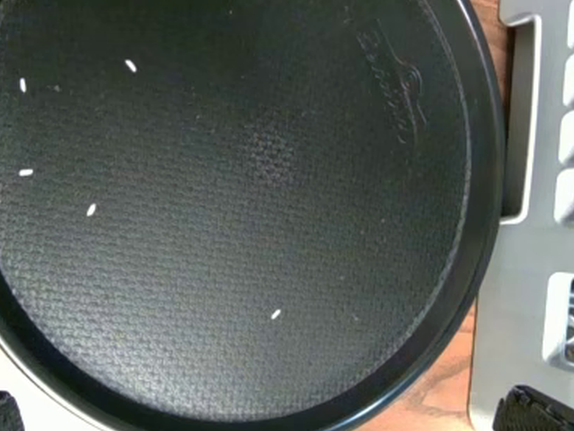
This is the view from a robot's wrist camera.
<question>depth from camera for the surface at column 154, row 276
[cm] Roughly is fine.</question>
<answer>Roughly 28cm.</answer>
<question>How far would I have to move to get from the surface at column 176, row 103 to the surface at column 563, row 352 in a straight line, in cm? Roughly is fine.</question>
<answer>The distance is about 30cm.</answer>
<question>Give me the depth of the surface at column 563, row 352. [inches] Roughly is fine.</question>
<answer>14in or so.</answer>
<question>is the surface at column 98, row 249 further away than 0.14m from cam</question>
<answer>yes</answer>
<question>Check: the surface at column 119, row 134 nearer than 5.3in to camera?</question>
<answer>no</answer>
